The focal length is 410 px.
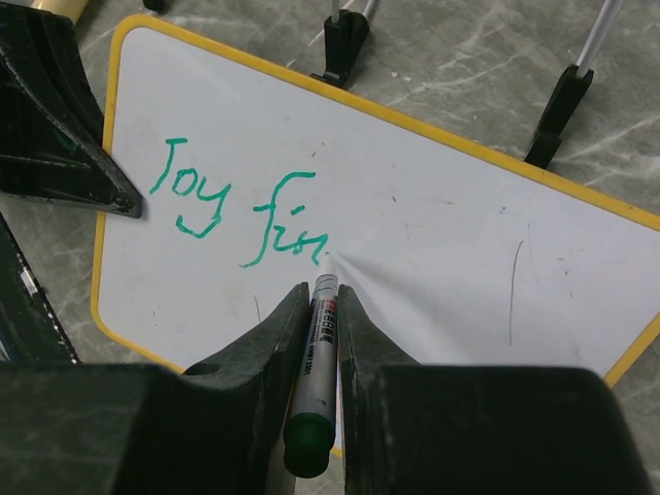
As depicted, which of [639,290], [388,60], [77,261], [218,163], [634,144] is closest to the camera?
[639,290]

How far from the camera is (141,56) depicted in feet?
0.681

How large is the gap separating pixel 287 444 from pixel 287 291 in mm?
151

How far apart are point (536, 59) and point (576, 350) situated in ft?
0.614

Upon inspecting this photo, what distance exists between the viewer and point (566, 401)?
0.107ft

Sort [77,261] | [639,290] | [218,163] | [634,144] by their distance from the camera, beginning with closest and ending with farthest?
[639,290]
[218,163]
[634,144]
[77,261]

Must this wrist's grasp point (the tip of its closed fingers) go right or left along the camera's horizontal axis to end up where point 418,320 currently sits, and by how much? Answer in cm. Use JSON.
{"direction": "right", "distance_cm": 4.7}

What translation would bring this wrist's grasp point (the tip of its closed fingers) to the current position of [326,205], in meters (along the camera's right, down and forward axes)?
(-0.001, -0.039, 0.059)

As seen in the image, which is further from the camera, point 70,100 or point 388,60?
point 388,60

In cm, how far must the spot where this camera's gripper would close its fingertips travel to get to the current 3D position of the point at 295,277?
7.9

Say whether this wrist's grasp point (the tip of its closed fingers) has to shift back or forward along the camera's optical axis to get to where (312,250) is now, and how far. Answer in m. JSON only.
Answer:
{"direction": "forward", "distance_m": 0.069}

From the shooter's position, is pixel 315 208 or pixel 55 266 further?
pixel 55 266

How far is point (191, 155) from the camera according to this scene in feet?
0.722

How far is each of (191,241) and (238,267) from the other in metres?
0.033

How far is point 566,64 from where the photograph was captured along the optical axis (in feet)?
0.849

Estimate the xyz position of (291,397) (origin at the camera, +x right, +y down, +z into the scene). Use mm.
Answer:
(-11, 35, 93)

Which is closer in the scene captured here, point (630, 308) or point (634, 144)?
point (630, 308)

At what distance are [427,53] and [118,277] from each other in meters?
0.261

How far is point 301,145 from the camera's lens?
0.664 feet

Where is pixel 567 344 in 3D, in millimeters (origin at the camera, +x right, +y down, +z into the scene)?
(113, 49, 197)

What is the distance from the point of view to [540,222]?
18.5 cm

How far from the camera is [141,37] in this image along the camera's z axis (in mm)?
204

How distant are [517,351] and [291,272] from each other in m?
0.125

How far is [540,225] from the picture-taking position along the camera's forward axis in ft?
0.606

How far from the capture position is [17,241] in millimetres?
395

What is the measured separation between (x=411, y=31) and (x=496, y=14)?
57 mm

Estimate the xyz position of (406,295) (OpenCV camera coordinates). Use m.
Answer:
(0.036, 0.026, 0.211)
